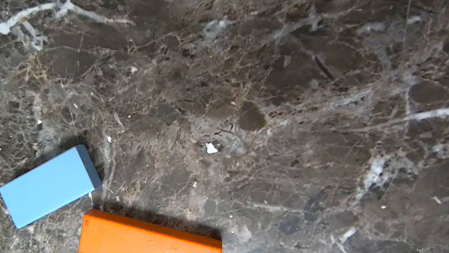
A straight line from the orange block located at (x=149, y=251) to the light blue block located at (x=50, y=186) would be 7.2 centimeters long.
A ruler laid along the light blue block located at (x=50, y=186) would read about 6.3 centimeters.
